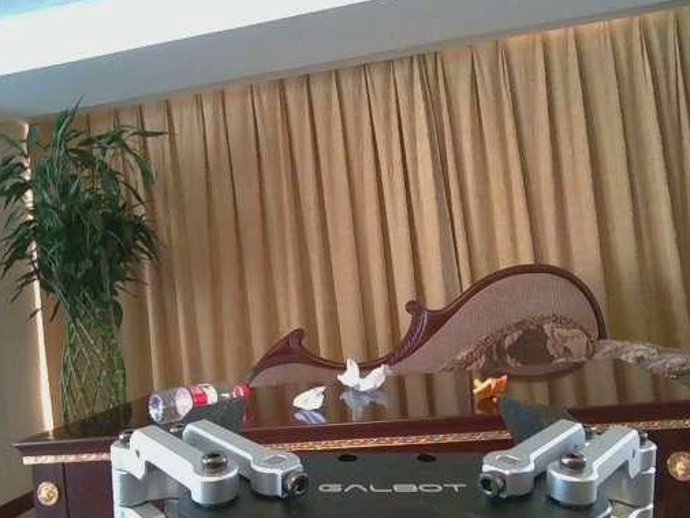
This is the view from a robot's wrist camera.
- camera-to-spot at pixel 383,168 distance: 3.1 m.
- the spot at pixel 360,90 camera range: 3.2 m.
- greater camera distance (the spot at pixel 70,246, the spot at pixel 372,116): The spot at pixel 372,116.
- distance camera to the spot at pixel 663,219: 2.8 m.
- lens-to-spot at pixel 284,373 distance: 2.5 m.
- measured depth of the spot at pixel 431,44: 3.0 m.
